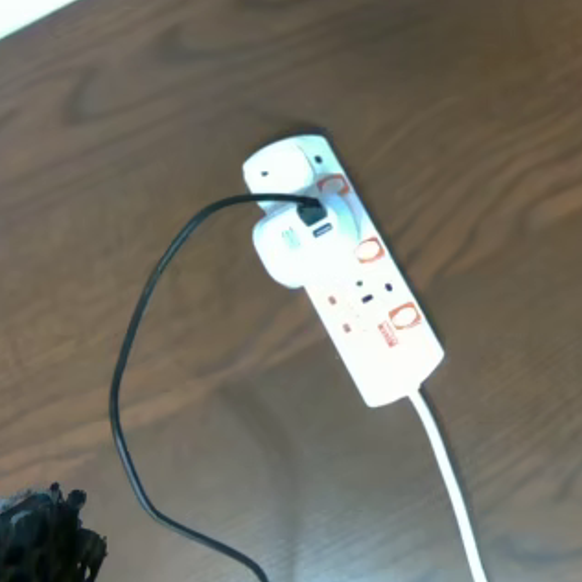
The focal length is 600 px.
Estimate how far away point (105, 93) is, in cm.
48.6
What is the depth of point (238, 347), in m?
0.450
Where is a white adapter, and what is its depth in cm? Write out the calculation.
Position in the image: (323, 253)
Edge pixels: (265, 146), (404, 396)
Apparent span = √((404 − 265)² + (396 − 146)²) = 286 px
True span ≈ 20.6 cm
Depth = focal length × true span / apparent span = 600 × 20.6 / 286 = 43.2 cm
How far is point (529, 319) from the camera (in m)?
0.437
